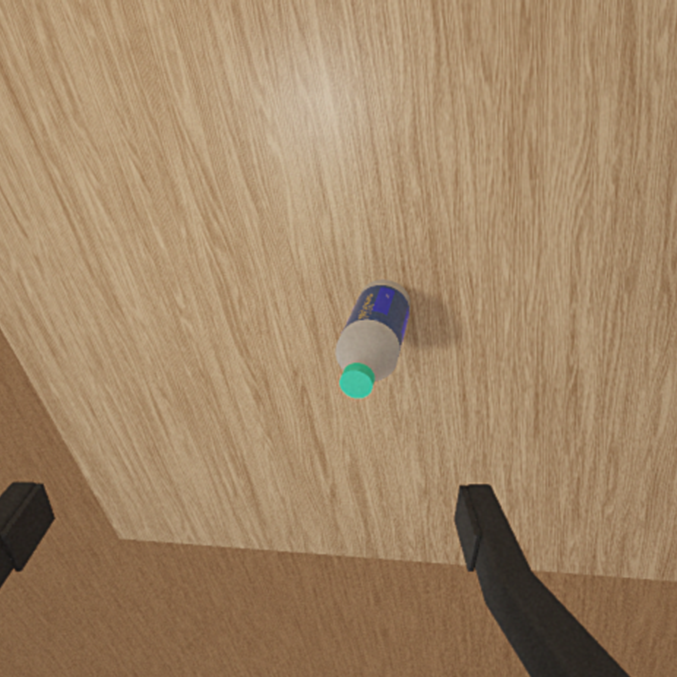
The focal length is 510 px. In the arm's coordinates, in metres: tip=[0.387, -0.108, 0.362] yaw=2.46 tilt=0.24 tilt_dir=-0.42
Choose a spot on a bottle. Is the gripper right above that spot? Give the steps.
Bottle: pixel (373, 337)
Spot straight below the gripper: (417, 165)
Gap right in the image ≈ -0.016 m
Gap up in the image ≈ -0.129 m
Image right, in the arm's axes = (cos(yaw), sin(yaw)) = (cos(2.46), sin(2.46)) = (-0.777, 0.630)
Image up, in the arm's axes = (-sin(yaw), cos(yaw)) = (-0.630, -0.777)
Move = gap right × image right + gap up × image up = -0.016 × (-0.777, 0.630) + (-0.129) × (-0.630, -0.777) = (0.094, 0.090) m
New position = tip + move = (0.387, -0.108) + (0.094, 0.090) = (0.481, -0.018) m
Distance to move = √(0.094² + 0.090²) = 0.130 m
Lined up (within 0.02 m)? 0.130 ≥ 0.02, so no
